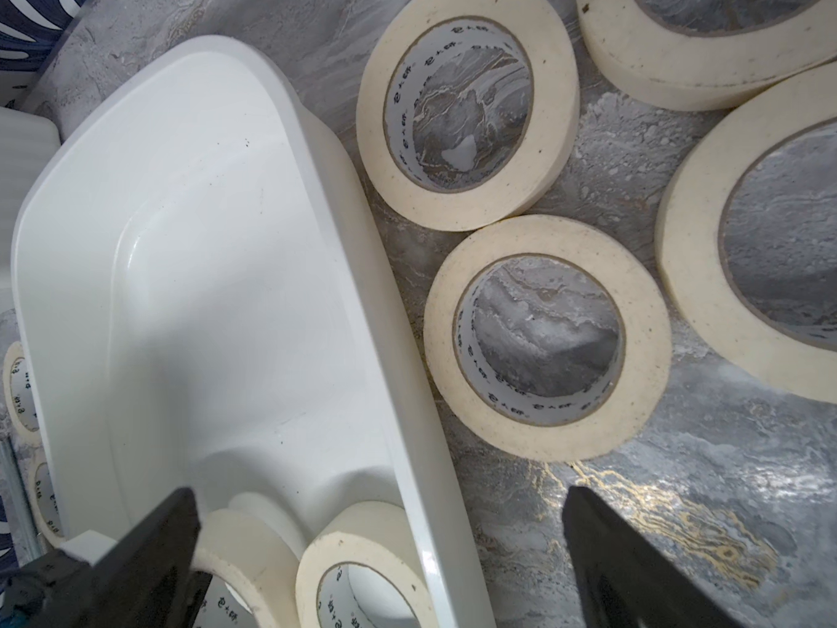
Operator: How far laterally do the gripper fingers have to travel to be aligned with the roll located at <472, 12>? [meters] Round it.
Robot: Right: 0.04 meters
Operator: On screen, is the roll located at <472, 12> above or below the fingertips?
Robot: Above
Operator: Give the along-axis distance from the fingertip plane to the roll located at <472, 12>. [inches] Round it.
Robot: 7 inches
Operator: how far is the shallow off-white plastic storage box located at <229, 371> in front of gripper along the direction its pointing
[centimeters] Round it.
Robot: 22 centimeters
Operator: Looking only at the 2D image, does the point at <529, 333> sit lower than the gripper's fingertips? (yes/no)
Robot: No
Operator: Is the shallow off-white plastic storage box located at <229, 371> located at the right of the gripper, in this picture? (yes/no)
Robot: No
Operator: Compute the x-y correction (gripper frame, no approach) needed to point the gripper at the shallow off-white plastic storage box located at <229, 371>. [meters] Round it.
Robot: Left: 0.13 meters, down: 0.13 meters
